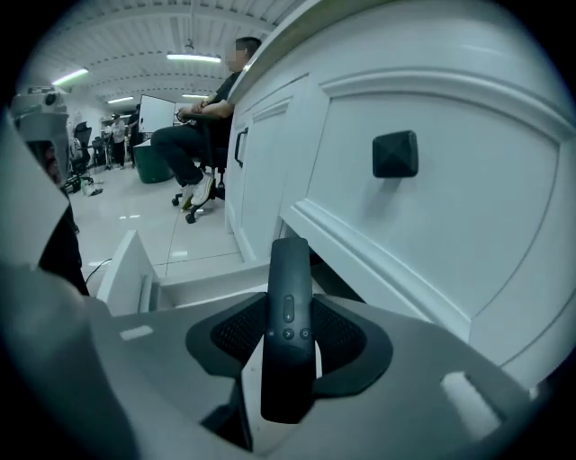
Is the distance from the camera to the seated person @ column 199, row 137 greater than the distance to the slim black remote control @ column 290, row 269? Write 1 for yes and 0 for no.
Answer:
1
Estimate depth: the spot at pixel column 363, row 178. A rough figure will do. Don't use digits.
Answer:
ten centimetres
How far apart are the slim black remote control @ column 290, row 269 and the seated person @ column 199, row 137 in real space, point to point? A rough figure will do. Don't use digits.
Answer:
one hundred one centimetres
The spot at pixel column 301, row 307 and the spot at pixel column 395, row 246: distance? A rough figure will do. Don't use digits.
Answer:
nine centimetres
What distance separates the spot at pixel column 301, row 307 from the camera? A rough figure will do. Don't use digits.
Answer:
ten centimetres
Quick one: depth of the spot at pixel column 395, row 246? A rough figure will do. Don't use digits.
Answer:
eight centimetres
